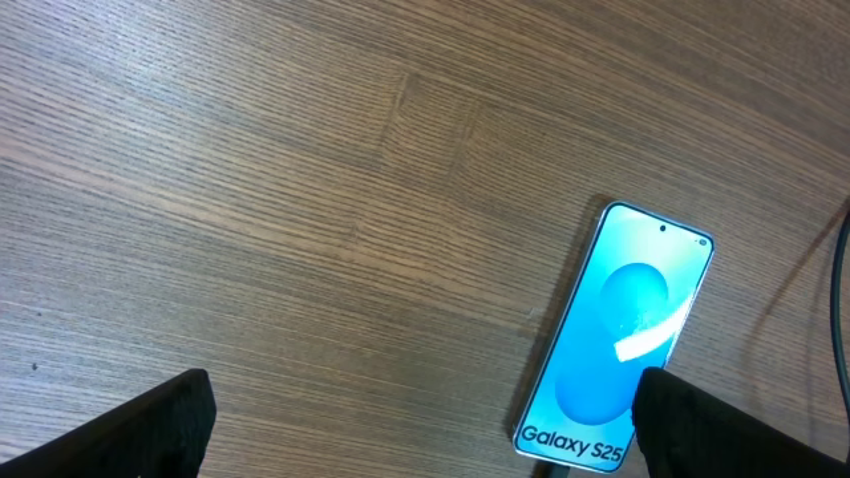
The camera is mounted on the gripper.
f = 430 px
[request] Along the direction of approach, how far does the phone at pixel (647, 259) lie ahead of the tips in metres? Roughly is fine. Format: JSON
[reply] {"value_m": 0.13}
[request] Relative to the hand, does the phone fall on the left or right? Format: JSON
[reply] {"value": "right"}
